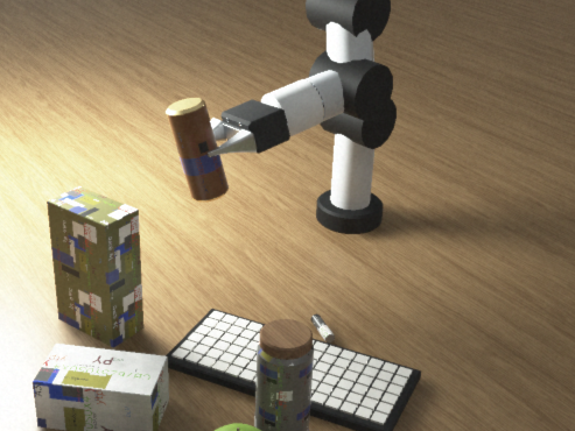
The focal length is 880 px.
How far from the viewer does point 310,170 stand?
1651mm

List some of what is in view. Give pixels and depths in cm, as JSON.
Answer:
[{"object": "box", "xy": [102, 391], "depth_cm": 96.6}, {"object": "jar", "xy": [284, 382], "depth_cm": 93.2}, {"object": "keyboard", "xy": [337, 373], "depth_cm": 108.6}]

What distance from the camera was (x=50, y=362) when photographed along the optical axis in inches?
39.49

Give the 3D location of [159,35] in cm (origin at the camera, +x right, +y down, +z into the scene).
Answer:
(-35.0, -49.1, 238.4)

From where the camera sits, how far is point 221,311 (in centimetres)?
120.1

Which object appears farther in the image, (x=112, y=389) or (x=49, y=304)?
(x=49, y=304)

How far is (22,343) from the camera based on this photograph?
114.3 centimetres

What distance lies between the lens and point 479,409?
1.062 m

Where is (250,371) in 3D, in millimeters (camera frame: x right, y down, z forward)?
(-46, 193, 1083)

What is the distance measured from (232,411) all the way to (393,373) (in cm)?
20.7

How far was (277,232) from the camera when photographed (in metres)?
1.433

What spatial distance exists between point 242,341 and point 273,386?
0.205 meters

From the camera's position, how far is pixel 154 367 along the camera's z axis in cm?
100.3

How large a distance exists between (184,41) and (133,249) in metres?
1.337

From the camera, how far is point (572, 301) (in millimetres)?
1285

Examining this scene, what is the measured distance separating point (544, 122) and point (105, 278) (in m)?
1.174
